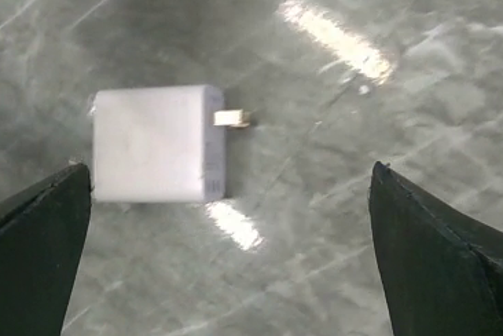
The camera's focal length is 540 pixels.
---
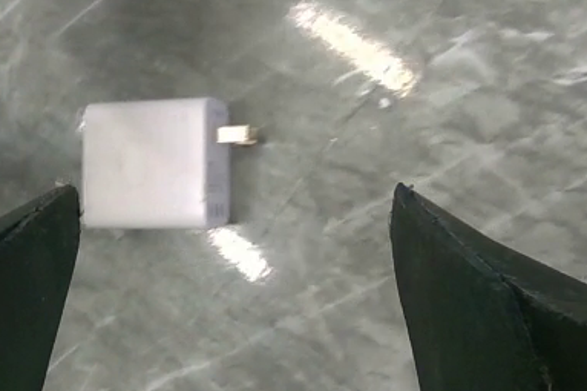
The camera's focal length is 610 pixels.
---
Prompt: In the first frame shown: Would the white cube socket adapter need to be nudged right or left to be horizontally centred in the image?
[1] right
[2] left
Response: [1] right

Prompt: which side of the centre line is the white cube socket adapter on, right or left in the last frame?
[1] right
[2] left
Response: [2] left

